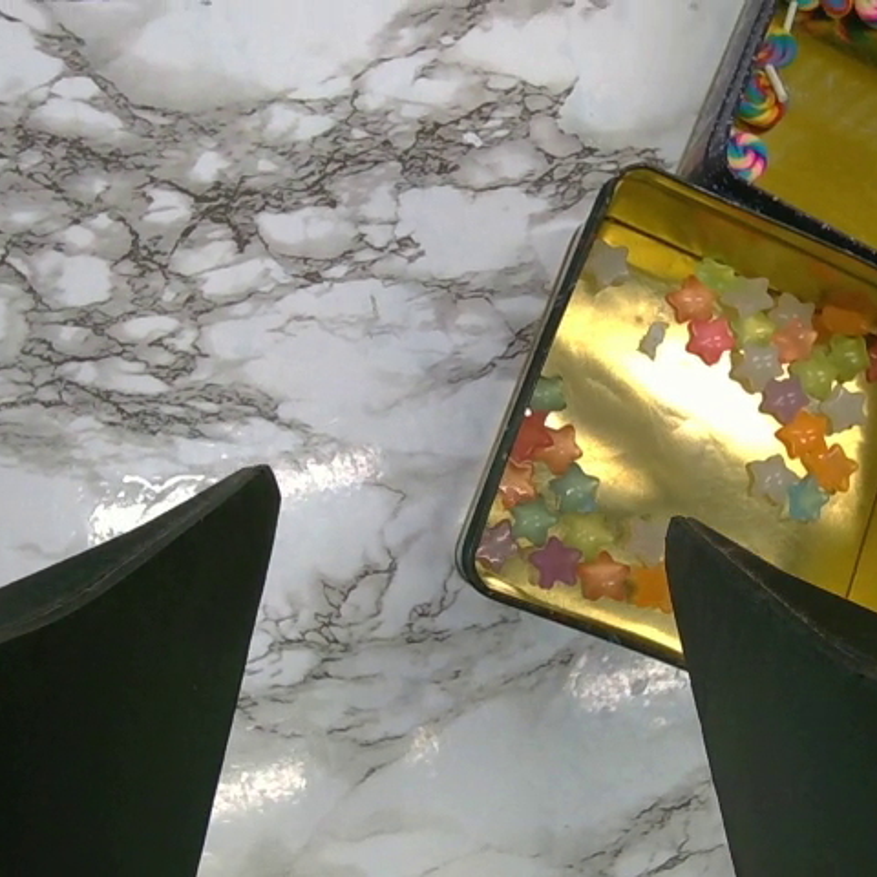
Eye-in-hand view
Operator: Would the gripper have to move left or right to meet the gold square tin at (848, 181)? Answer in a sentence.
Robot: The gold square tin at (848, 181) is positioned to the gripper's right.
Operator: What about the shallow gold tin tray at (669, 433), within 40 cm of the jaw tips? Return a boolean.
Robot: True
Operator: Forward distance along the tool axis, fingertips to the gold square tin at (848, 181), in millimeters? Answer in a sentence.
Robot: The approach depth from the fingertips to the gold square tin at (848, 181) is about 228 mm.
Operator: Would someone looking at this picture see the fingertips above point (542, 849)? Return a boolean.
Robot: True.
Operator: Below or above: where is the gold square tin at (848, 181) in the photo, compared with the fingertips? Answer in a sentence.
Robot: In the photo, the gold square tin at (848, 181) is above the fingertips.
